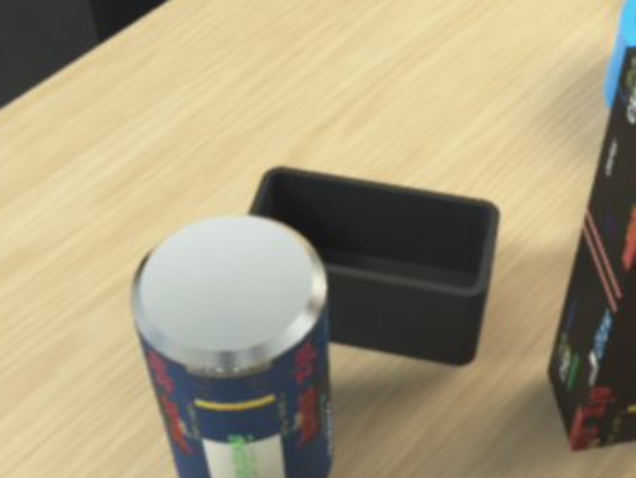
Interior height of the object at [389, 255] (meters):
0.048 meters
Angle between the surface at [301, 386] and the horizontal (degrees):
90 deg
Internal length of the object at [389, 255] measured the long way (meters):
0.101 meters
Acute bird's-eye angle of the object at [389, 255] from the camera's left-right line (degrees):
14 deg
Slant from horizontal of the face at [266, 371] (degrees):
90 deg
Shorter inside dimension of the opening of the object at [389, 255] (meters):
0.048 meters
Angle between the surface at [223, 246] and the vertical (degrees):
90 deg
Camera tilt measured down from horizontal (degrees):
49 deg
